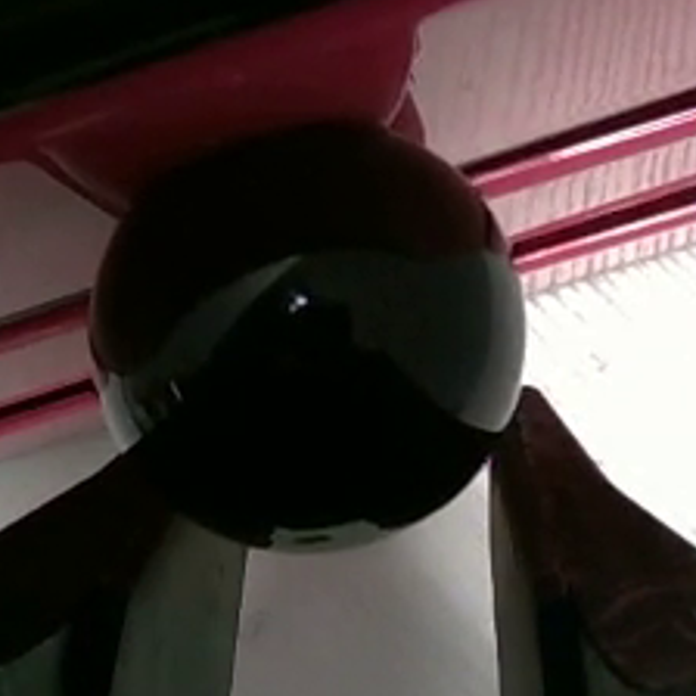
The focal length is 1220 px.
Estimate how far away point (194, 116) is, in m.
0.071
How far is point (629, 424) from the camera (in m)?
0.234
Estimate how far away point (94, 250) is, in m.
0.096
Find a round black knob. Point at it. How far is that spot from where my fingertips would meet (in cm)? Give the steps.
Where the fingertips would meet: at (370, 410), depth ≈ 14.9 cm
Round black knob: at (309, 330), depth ≈ 7.8 cm
Forward = object depth - fingertip depth = 7.8 - 14.9 = -7.1 cm
Right of the fingertips ≈ -0.1 cm
Down from the fingertips ≈ -1.3 cm
Total distance = √(forward² + right² + down²) = √((-7.1)² + (-0.1)² + (-1.3)²) = 7.2 cm
